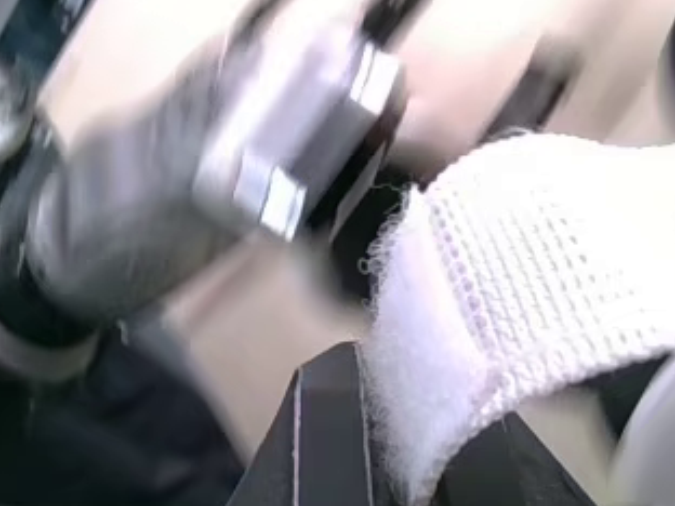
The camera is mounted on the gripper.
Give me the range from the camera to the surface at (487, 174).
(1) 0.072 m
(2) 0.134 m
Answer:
(1) 0.072 m
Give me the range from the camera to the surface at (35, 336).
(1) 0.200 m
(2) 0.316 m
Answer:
(2) 0.316 m
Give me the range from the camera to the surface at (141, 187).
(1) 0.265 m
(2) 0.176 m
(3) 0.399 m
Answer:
(1) 0.265 m
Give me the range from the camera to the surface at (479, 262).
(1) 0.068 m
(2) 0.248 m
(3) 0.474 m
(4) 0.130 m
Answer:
(1) 0.068 m
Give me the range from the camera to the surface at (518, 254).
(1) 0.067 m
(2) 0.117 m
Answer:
(1) 0.067 m
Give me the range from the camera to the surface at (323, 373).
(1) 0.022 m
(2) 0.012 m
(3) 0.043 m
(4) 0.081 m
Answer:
(4) 0.081 m
